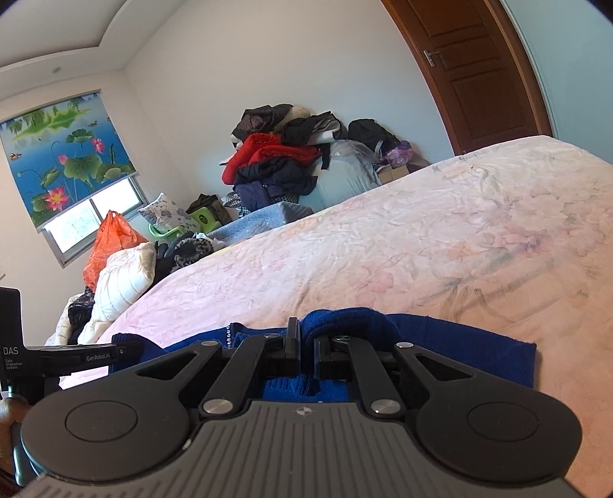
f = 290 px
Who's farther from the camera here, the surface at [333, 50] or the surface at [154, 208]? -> the surface at [154, 208]
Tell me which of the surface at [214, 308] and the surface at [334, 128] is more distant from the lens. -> the surface at [334, 128]
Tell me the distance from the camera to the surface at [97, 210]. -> 6.8 feet
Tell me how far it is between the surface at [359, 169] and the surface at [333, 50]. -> 3.5 feet
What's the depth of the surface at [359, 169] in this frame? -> 6.0 feet
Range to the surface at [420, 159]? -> 6.7 feet
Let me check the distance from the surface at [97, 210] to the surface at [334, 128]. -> 7.1 feet
